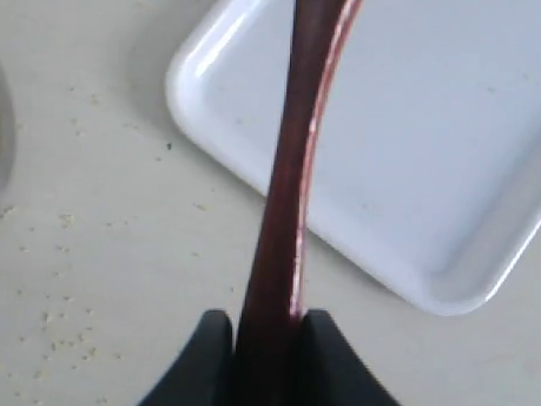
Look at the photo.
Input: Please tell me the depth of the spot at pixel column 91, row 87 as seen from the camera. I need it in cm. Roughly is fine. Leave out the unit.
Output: 29
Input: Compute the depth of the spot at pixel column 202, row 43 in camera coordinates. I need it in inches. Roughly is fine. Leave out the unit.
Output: 11
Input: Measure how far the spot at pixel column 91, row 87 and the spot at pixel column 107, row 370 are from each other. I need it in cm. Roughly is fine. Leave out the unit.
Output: 14
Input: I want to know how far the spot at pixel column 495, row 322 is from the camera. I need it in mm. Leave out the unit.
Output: 297
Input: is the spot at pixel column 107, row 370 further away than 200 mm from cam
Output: yes
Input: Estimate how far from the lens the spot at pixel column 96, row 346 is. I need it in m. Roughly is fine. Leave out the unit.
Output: 0.28
